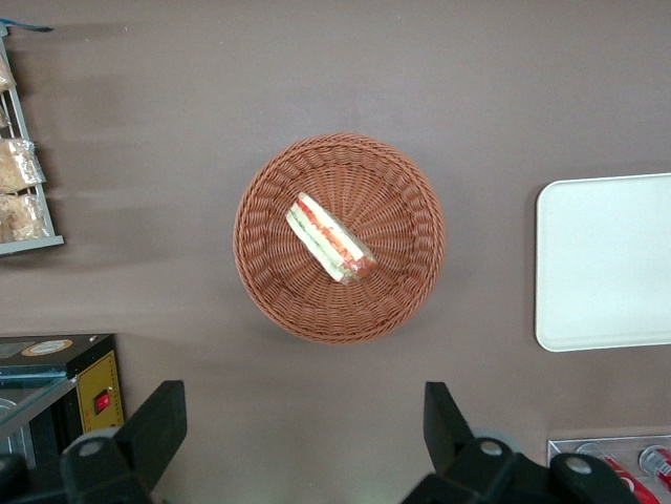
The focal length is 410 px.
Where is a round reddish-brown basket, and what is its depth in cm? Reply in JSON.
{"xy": [405, 275], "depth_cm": 60.4}
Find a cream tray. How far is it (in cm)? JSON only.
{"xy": [609, 261], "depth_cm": 62.1}
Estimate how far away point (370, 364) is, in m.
0.651
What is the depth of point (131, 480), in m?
0.086
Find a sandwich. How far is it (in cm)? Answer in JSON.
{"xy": [330, 239], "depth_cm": 51.2}
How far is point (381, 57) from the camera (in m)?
0.575
